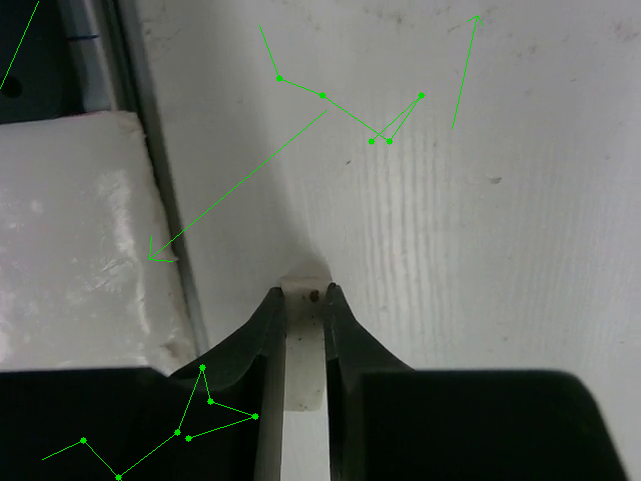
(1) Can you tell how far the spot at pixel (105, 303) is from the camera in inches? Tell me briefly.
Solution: 5.6 inches or so.
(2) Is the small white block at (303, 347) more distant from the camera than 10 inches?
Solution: nope
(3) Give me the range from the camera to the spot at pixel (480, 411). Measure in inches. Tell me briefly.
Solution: Close to 1.2 inches.
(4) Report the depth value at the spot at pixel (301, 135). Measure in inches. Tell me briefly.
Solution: Depth: 5.2 inches.
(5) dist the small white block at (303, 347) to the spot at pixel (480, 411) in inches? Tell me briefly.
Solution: Estimated: 4.7 inches.
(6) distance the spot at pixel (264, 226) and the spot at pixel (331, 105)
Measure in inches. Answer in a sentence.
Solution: I'd say 1.9 inches.
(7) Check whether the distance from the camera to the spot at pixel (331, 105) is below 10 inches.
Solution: yep
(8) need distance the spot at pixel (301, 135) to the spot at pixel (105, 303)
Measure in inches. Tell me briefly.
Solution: About 3.7 inches apart.
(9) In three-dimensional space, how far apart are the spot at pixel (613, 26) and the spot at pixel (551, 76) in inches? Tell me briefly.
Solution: Close to 1.0 inches.
